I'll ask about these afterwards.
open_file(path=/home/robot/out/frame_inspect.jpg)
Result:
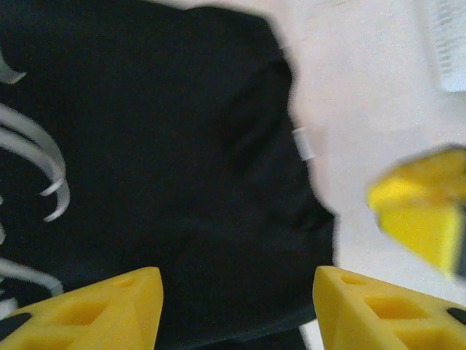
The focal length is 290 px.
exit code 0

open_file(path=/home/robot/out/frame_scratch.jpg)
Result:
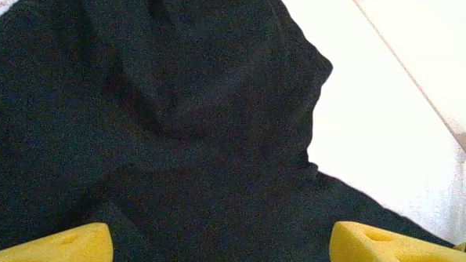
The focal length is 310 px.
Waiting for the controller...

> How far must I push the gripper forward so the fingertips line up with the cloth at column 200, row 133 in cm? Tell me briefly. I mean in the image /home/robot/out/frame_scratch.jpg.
About 10.7 cm, forward only.
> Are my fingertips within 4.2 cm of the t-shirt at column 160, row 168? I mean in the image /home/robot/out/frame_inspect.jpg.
No.
